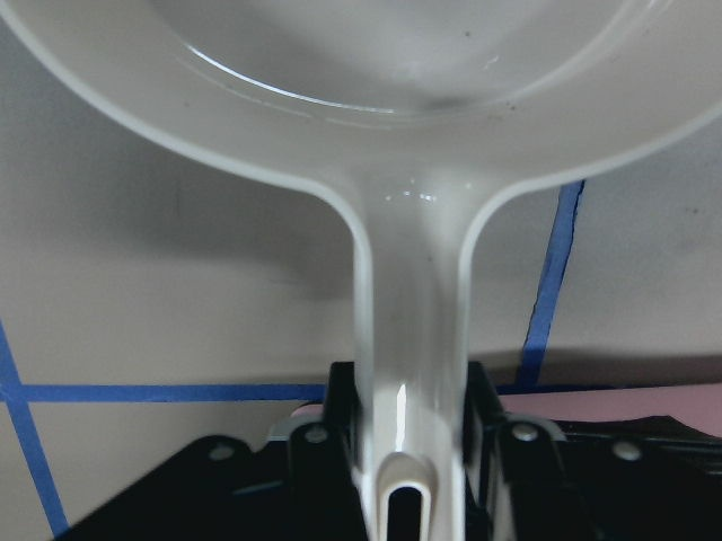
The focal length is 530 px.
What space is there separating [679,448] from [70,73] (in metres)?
0.244

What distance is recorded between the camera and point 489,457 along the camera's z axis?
0.376 feet

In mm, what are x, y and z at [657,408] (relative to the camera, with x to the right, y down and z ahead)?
(130, 63, 238)

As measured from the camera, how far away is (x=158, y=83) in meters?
0.145

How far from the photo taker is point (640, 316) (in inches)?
9.36

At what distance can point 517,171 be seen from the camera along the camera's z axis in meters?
0.138

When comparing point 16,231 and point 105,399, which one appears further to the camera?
point 105,399

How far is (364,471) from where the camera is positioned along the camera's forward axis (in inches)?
5.56

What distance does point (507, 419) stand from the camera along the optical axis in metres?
0.114

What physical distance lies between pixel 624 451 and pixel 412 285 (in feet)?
0.222

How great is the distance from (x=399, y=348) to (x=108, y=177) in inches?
5.06

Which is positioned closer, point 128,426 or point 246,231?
point 246,231

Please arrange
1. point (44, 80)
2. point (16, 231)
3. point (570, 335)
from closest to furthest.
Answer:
point (44, 80) → point (16, 231) → point (570, 335)

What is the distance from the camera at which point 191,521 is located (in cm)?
8.5

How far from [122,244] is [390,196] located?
4.65 inches

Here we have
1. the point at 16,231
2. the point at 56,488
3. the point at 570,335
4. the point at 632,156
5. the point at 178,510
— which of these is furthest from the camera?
the point at 56,488

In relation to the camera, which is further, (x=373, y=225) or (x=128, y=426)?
(x=128, y=426)

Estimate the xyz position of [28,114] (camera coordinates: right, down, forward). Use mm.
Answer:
(-120, -54, 184)

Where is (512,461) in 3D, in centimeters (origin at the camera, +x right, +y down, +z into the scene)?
(2.6, 3.6, 9.7)

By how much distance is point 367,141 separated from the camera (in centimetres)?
17.0

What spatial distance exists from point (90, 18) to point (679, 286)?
0.796 feet

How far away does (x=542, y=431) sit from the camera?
0.350 ft

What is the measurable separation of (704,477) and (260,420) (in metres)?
0.197
